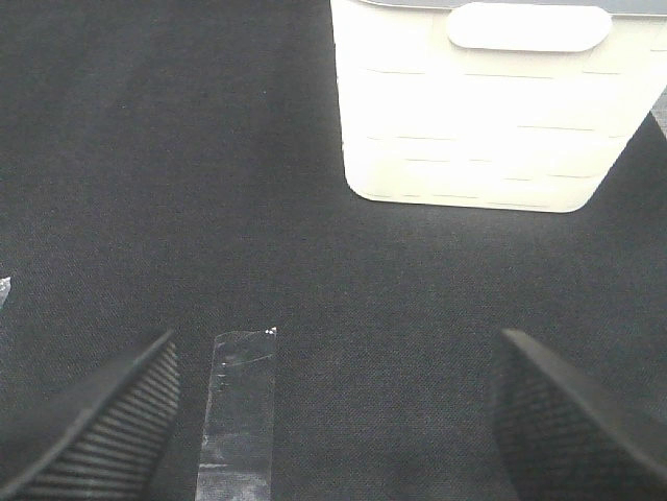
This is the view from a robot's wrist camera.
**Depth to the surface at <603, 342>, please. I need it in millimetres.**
365

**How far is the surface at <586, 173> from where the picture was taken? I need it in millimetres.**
385

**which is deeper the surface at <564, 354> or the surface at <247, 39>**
surface at <247, 39>

